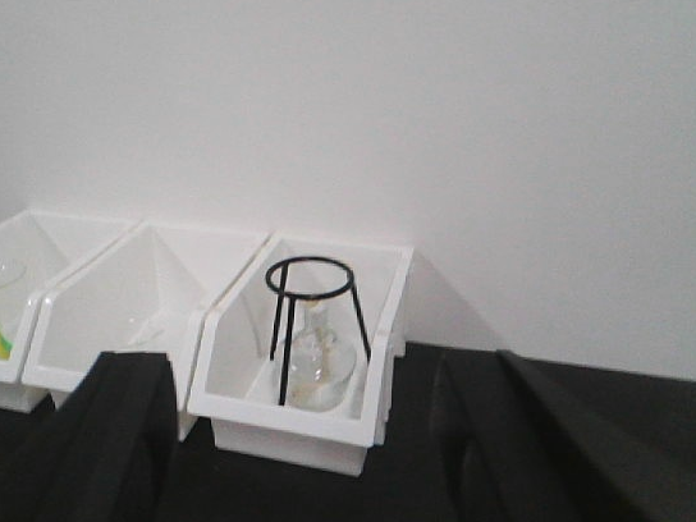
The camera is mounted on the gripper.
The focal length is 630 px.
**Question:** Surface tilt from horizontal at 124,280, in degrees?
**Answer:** 85 degrees.

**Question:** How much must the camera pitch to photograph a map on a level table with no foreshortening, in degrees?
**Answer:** 64 degrees.

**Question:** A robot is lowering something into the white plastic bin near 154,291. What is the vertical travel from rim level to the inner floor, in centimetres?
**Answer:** 11.0 cm.

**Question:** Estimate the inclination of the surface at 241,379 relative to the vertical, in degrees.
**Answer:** 4 degrees.

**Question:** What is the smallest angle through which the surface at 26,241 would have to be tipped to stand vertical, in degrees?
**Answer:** 22 degrees.

